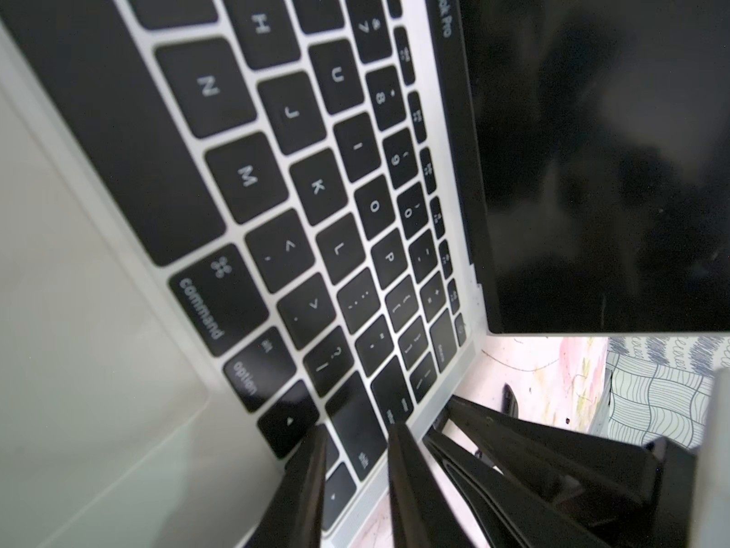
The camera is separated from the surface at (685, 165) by 11.3 cm.
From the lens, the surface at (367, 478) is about 11.9 cm away.
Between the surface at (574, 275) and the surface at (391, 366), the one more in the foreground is the surface at (391, 366).
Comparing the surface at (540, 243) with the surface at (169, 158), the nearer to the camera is the surface at (169, 158).
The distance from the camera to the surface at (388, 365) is 11.9 cm.
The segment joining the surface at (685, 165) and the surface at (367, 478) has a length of 15.9 cm.
